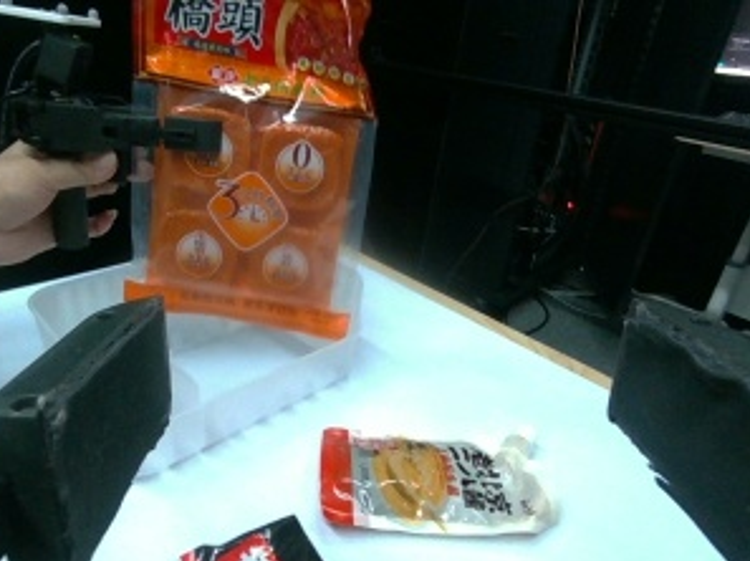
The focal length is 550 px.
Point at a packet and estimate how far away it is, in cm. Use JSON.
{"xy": [407, 486], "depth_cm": 36.1}
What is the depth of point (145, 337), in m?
0.09
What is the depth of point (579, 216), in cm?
203.0
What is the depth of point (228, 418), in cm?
40.1
